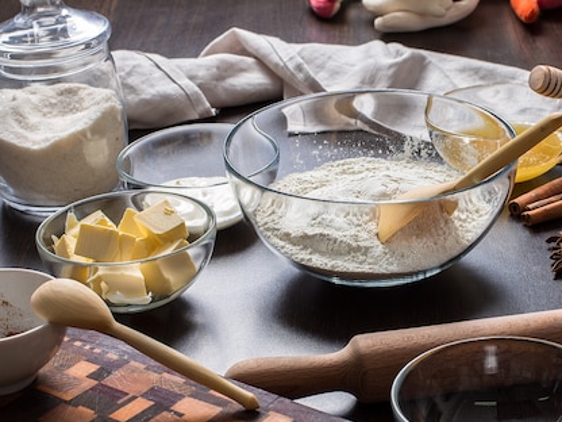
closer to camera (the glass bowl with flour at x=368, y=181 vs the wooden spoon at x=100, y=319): the wooden spoon
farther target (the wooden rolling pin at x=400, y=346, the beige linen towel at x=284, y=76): the beige linen towel
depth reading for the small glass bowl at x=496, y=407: 1.2 meters
